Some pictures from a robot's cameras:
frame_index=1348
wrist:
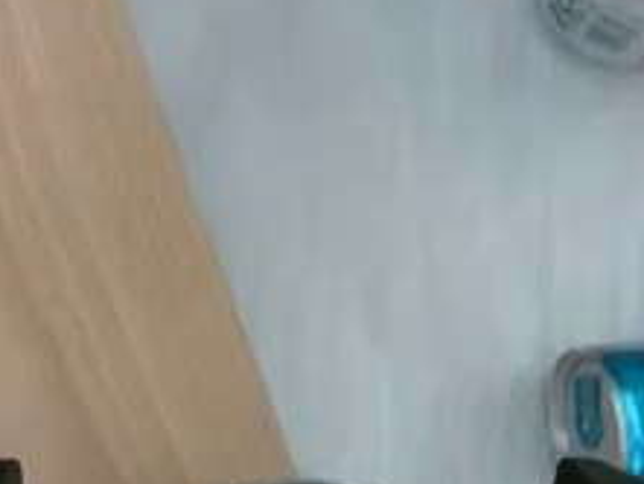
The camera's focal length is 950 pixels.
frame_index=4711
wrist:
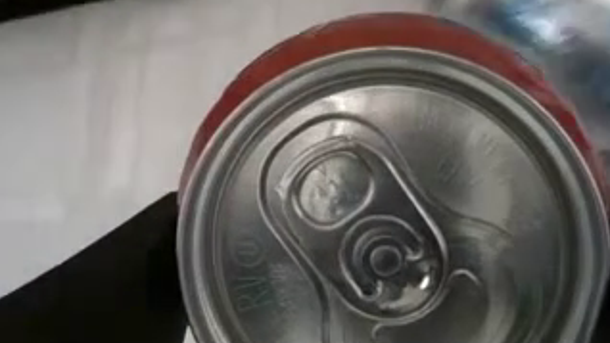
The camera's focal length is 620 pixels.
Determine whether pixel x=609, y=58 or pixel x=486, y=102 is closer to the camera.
pixel x=486, y=102
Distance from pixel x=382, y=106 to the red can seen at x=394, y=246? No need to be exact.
2 cm
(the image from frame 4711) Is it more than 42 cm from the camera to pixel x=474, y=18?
no
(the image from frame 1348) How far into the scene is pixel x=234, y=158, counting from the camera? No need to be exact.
36 cm
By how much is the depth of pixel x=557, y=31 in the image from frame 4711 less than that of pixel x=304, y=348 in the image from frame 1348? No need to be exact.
13 cm
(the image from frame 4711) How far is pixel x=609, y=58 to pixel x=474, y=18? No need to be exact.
5 cm
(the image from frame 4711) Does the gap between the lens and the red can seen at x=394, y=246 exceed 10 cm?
no
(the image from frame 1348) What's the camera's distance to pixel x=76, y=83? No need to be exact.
31 cm
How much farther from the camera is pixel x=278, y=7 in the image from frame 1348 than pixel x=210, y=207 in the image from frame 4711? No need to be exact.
30 cm
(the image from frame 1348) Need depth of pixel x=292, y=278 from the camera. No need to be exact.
35 cm
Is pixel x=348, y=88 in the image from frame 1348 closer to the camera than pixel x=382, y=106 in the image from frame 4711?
no
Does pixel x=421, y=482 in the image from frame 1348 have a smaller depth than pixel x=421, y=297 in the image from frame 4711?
no
